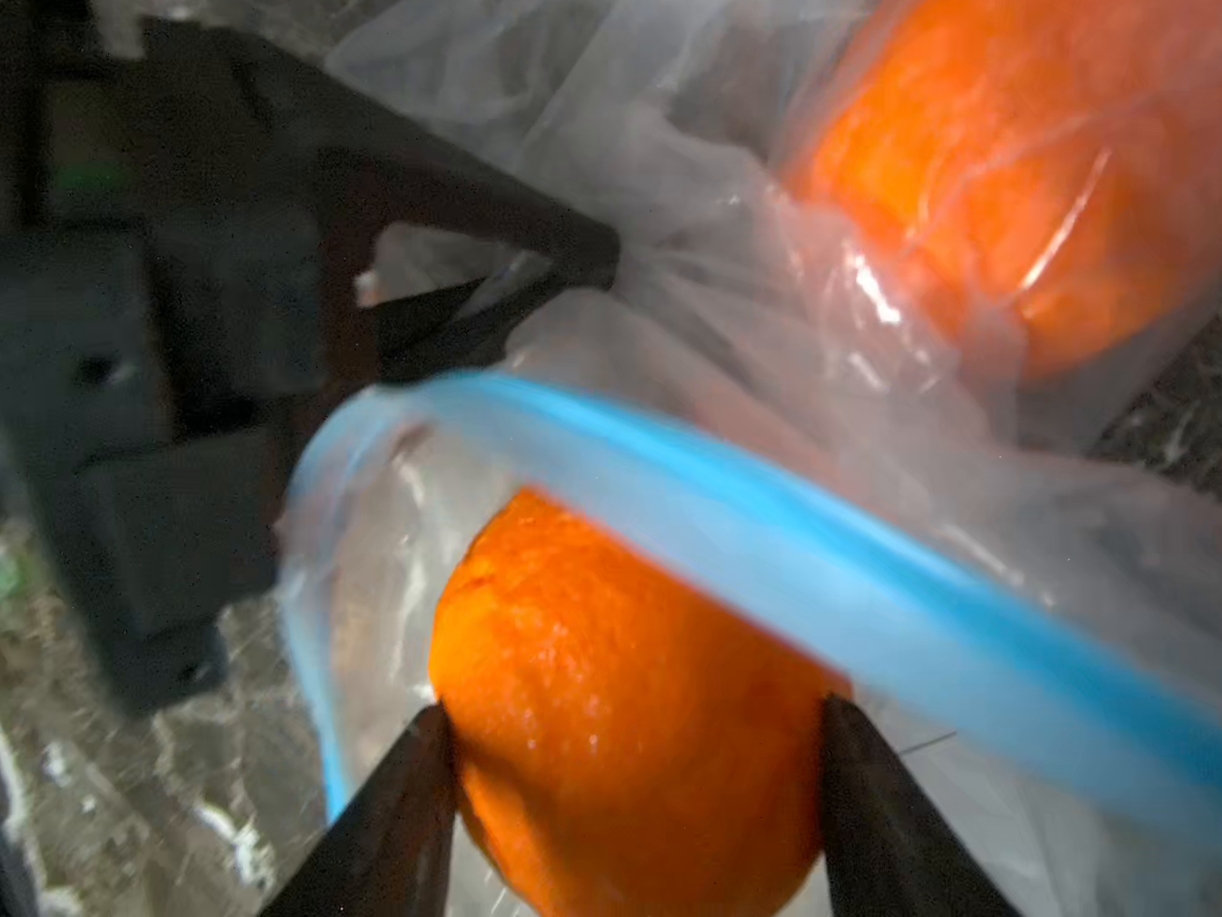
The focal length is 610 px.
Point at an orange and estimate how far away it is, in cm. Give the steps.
Pixel: (633, 714)
Edges: (432, 636), (807, 870)
Apparent size = √((807 - 432)² + (870 - 636)²) = 442 px
True size ≈ 5.9 cm
Distance from the camera = focal length × true size / apparent size = 610 × 5.9 / 442 = 8.1 cm
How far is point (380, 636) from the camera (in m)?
0.167
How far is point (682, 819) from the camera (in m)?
0.077
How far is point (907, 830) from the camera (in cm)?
6.7
